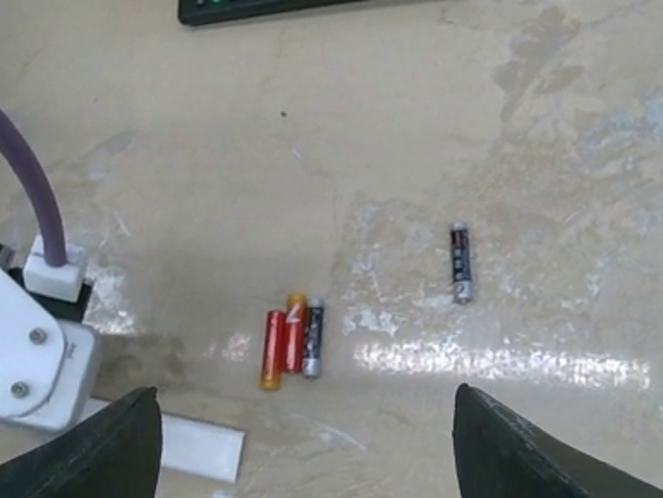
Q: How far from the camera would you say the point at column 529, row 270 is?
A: Approximately 364 mm
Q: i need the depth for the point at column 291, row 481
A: Approximately 351 mm
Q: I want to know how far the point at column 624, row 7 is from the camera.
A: Approximately 400 mm
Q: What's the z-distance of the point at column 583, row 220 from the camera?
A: Approximately 368 mm
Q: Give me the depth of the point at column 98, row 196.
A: Approximately 420 mm
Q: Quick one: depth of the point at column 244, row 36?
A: Approximately 435 mm
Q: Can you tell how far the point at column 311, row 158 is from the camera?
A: Approximately 404 mm
